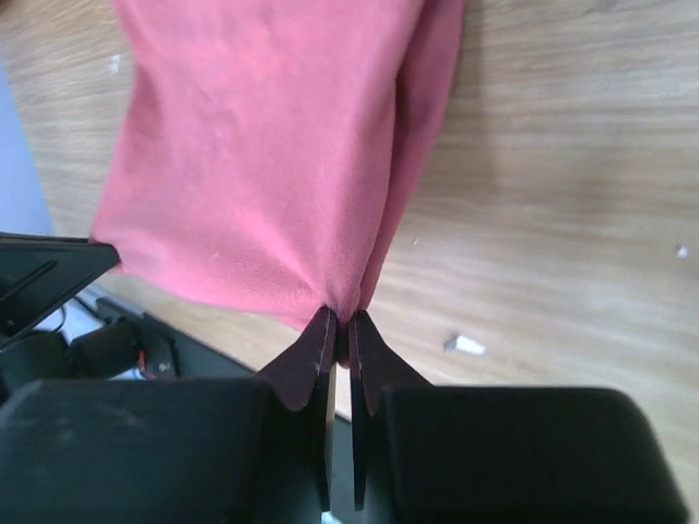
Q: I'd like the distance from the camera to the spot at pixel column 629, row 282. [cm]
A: 16.7 centimetres
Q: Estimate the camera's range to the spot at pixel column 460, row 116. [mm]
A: 190 millimetres
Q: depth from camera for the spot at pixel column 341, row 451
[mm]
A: 317 millimetres
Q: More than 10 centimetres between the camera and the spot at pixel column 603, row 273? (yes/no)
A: yes
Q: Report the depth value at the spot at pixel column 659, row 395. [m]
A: 0.173 metres
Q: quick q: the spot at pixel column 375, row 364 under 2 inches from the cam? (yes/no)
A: no
